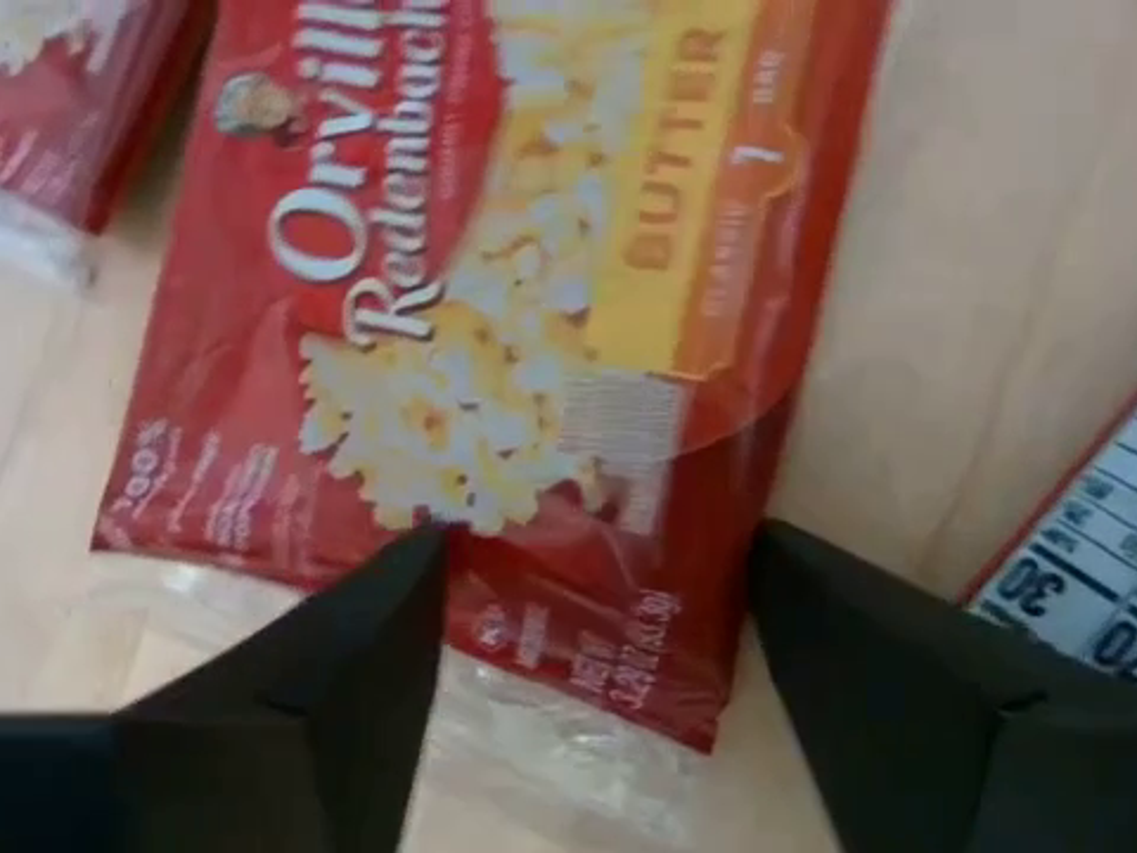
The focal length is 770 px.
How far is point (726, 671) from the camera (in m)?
0.100
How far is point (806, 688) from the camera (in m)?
0.089
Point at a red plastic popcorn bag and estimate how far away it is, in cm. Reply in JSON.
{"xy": [482, 328], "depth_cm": 10.4}
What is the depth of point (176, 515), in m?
0.110
